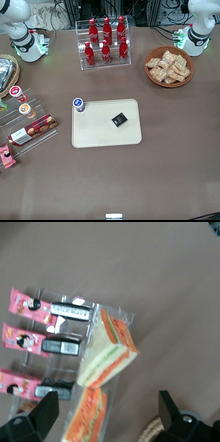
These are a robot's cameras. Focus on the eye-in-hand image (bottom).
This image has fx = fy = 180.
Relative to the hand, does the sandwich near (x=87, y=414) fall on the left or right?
My answer: left.

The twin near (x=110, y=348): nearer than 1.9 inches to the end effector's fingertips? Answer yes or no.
no

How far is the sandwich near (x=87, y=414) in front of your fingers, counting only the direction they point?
12.5 centimetres in the pointing direction.

